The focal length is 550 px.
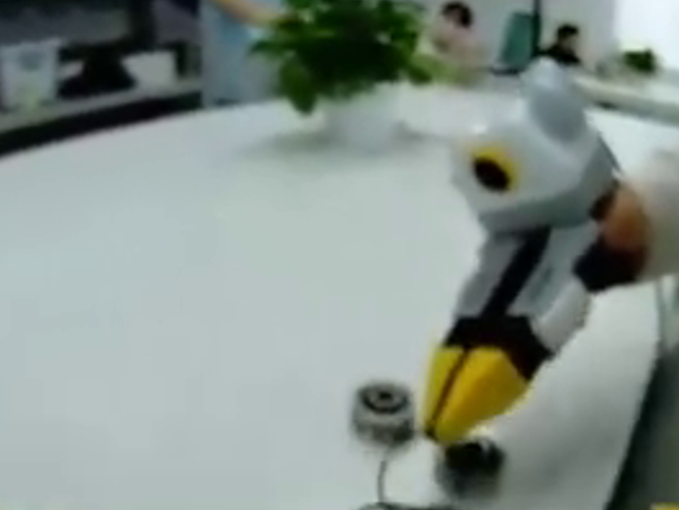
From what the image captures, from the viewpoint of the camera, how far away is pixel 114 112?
2.673 m

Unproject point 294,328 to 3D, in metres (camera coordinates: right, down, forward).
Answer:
(-0.036, 0.059, 0.435)

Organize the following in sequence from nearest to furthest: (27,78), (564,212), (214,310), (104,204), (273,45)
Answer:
(564,212)
(214,310)
(104,204)
(273,45)
(27,78)

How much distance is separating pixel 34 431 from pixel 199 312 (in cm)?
18.3

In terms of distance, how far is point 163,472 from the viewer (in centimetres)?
28.5

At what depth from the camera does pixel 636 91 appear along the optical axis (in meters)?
3.137

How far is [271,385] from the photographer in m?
0.366

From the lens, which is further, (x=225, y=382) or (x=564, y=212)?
(x=225, y=382)

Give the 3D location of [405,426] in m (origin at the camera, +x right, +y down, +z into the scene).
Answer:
(0.040, 0.103, 0.318)

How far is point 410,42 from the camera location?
3.020 ft

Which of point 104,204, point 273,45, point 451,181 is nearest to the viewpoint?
point 104,204

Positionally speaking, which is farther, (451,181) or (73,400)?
(451,181)

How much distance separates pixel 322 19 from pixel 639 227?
2.585 ft

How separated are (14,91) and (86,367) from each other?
218.0 cm

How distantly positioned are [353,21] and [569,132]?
0.734 meters

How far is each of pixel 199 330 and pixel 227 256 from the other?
146 millimetres

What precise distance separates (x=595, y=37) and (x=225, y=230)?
4.969 m

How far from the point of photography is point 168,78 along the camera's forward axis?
8.849 feet

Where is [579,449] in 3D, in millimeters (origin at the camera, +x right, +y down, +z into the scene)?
(153, 121, 308)

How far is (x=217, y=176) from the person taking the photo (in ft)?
2.753

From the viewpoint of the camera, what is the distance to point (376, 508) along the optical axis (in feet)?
0.882

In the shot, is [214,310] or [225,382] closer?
[225,382]

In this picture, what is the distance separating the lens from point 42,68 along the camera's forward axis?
81.47 inches
